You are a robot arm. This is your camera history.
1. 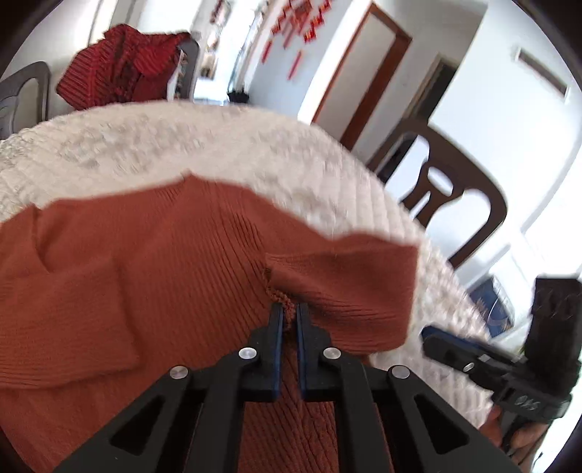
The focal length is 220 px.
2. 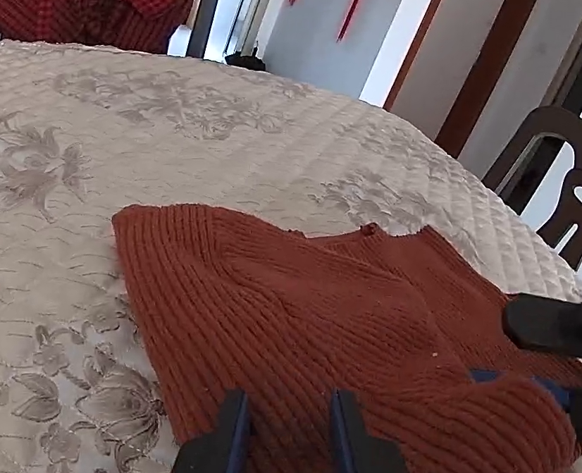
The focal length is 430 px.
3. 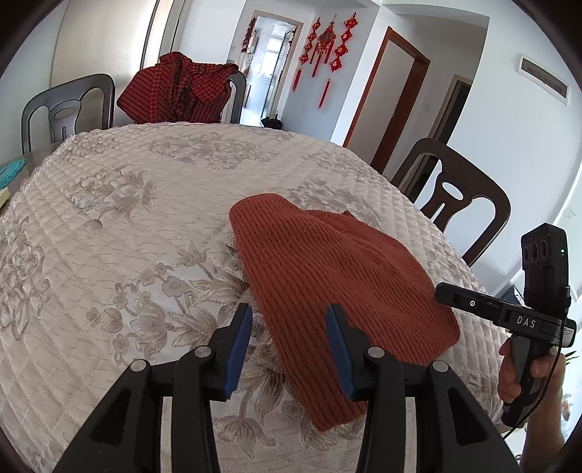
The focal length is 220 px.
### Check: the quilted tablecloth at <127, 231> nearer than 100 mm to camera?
nope

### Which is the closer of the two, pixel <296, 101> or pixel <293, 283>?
pixel <293, 283>

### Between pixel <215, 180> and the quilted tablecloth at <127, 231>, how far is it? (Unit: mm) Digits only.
143

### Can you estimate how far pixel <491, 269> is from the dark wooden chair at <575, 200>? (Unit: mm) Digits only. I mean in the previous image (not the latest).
415

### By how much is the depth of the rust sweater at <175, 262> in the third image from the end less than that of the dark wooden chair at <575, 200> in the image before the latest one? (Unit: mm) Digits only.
467

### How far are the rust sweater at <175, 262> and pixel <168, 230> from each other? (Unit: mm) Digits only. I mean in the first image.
29

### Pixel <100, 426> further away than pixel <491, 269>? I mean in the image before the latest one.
nope

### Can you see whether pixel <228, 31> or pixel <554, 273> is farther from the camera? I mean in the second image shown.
pixel <228, 31>

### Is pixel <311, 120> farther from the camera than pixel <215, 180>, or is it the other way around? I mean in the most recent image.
pixel <311, 120>

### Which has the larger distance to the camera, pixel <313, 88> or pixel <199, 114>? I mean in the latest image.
pixel <313, 88>

